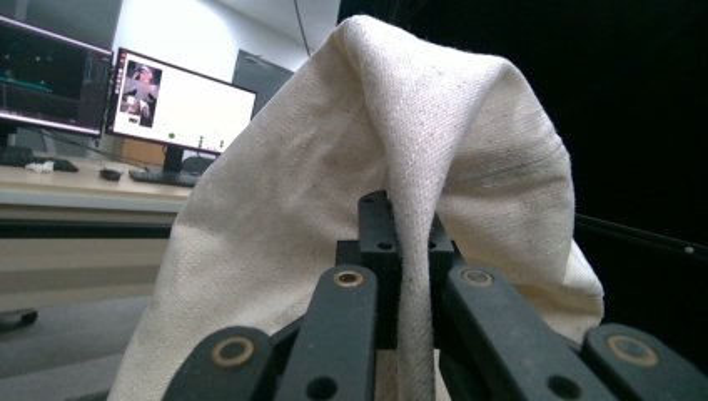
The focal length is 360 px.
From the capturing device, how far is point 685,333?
0.89 meters

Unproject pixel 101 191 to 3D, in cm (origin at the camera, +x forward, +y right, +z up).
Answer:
(123.6, -87.0, 3.3)

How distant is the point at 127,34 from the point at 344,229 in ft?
16.02

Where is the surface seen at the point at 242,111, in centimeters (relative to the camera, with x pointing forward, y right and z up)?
(195.5, -60.2, 48.4)

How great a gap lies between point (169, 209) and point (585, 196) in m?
1.43

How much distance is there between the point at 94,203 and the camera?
1198 millimetres

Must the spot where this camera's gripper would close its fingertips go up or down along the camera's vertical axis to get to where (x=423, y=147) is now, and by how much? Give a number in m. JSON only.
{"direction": "up", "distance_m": 0.021}

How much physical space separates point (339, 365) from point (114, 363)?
6.087 ft

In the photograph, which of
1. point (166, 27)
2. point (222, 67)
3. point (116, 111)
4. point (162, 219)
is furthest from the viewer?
point (222, 67)

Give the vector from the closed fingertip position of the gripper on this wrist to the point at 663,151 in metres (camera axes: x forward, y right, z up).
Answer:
(0.793, 0.771, 0.132)

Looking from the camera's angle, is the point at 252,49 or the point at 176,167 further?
the point at 252,49

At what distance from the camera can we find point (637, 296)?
0.97 m

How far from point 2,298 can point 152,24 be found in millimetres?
3913

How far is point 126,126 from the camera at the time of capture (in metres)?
1.60

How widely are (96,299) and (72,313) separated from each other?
62.1cm

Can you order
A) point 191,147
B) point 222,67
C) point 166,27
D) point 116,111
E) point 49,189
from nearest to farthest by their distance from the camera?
point 49,189 < point 116,111 < point 191,147 < point 166,27 < point 222,67

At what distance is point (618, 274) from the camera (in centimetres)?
100.5

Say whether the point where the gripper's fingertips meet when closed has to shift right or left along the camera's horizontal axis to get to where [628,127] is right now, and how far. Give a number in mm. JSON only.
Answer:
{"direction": "right", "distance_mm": 731}

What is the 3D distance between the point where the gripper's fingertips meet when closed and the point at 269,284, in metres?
0.07

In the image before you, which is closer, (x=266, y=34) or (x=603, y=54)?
(x=603, y=54)

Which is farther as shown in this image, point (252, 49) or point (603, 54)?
point (252, 49)

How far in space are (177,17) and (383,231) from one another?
16.856 ft

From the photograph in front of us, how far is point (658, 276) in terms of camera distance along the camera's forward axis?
92.5 cm

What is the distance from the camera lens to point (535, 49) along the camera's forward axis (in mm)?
1197

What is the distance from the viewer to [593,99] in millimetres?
1042

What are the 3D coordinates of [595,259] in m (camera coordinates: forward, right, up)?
(1.054, 0.706, -0.173)

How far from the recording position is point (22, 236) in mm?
861
